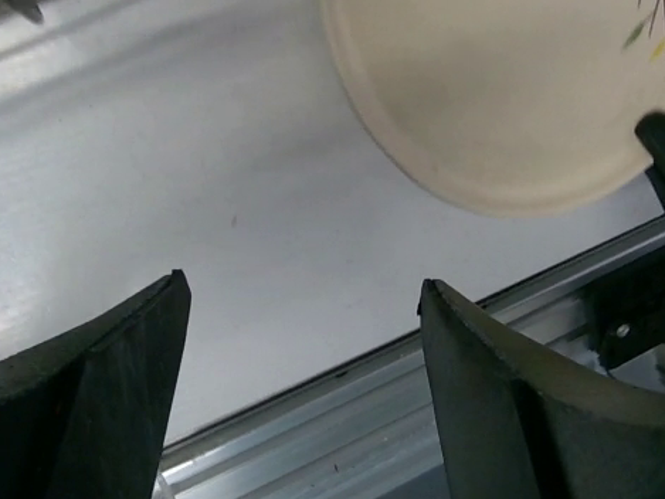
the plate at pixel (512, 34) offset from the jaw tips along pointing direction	0.120 metres
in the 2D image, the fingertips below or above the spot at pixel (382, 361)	Above
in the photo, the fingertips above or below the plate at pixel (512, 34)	Below
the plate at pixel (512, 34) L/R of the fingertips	Right
